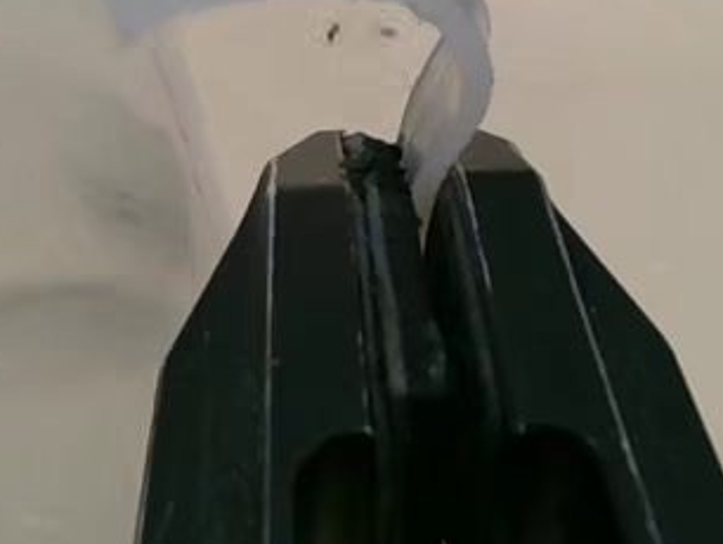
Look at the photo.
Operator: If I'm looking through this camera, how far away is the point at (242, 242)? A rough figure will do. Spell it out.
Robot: Seven centimetres.
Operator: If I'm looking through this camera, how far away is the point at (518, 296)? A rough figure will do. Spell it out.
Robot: Seven centimetres.
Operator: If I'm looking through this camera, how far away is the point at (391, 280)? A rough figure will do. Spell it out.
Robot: Seven centimetres.
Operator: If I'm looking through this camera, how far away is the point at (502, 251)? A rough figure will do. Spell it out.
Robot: Seven centimetres.
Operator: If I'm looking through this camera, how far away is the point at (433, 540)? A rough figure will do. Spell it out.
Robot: Seven centimetres.
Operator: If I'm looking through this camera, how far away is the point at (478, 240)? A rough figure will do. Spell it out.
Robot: Seven centimetres.
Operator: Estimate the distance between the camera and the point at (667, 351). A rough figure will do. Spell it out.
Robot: Seven centimetres.
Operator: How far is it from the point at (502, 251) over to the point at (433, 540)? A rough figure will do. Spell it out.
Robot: Two centimetres.
